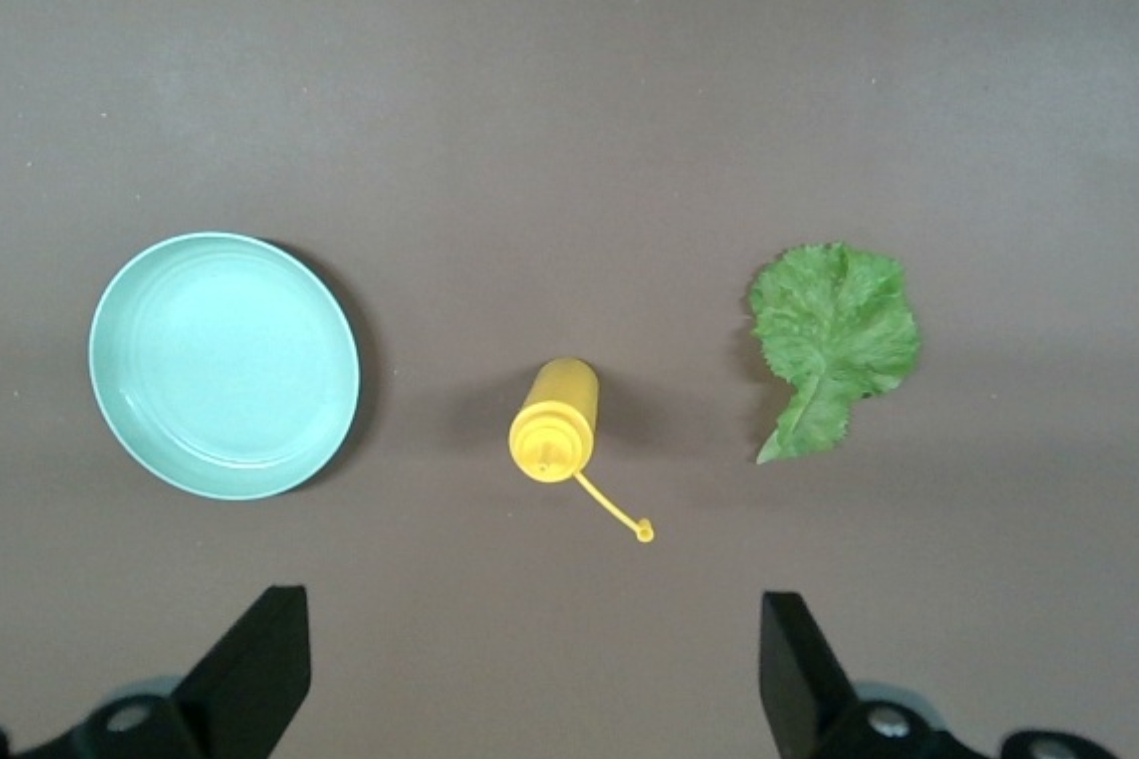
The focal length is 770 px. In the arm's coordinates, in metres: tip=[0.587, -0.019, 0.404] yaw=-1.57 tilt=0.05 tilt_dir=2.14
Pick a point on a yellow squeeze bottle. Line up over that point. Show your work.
Yellow squeeze bottle: at (554, 425)
Where the gripper would land: (594, 330)
Error right in the picture ≈ -0.019 m
Error up in the picture ≈ -0.031 m
Picture right, in the arm's axes = (cos(yaw), sin(yaw)) = (cos(-1.57), sin(-1.57)) = (0.001, -1.000)
Picture up, in the arm's axes = (-sin(yaw), cos(yaw)) = (1.000, 0.001)
Move = error right · picture right + error up · picture up = -0.019 · (0.001, -1.000) + (-0.031) · (1.000, 0.001) = (-0.031, 0.019) m
Target = tip + move = (0.587, -0.019) + (-0.031, 0.019) = (0.556, 0.000) m
Distance to move = √((-0.031)² + 0.019²) = 0.036 m
Lined up to begin with (within 0.02 m)? 0.036 ≥ 0.02, so no
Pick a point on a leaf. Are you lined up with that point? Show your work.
Leaf: at (837, 329)
Where the gripper would land: (594, 330)
Error right in the picture ≈ 0.173 m
Error up in the picture ≈ 0.001 m
Picture right, in the arm's axes = (cos(yaw), sin(yaw)) = (cos(-1.57), sin(-1.57)) = (0.001, -1.000)
Picture up, in the arm's axes = (-sin(yaw), cos(yaw)) = (1.000, 0.001)
Move = error right · picture right + error up · picture up = 0.173 · (0.001, -1.000) + 0.001 · (1.000, 0.001) = (0.001, -0.173) m
Target = tip + move = (0.587, -0.019) + (0.001, -0.173) = (0.588, -0.192) m
Distance to move = √(0.001² + (-0.173)²) = 0.173 m
Lined up (within 0.02 m)? 0.173 ≥ 0.02, so no
